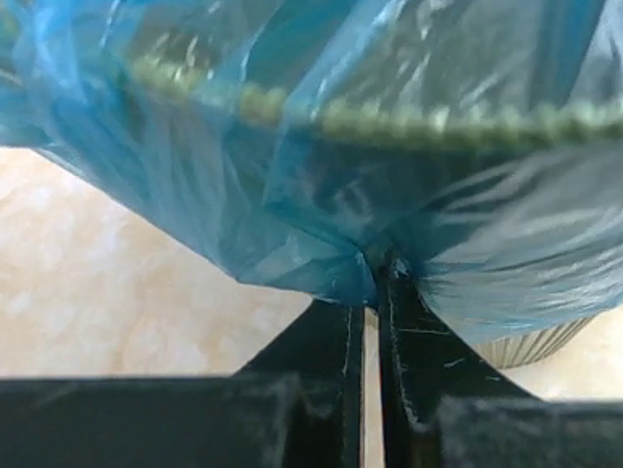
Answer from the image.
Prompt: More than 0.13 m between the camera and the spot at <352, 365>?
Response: Nope

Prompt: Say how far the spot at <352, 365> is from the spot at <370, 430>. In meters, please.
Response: Approx. 0.017 m

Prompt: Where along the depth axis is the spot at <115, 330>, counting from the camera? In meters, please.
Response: Approx. 0.394 m

